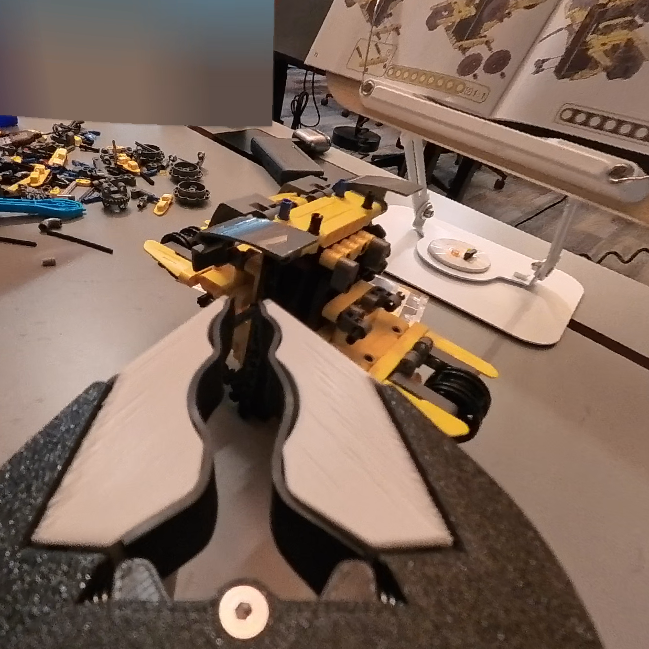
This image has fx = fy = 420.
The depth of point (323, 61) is 40.0 cm.
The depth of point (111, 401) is 8.3 cm.
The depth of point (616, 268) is 257.5 cm.
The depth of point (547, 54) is 30.7 cm.
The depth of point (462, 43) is 33.6 cm.
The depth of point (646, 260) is 276.0 cm.
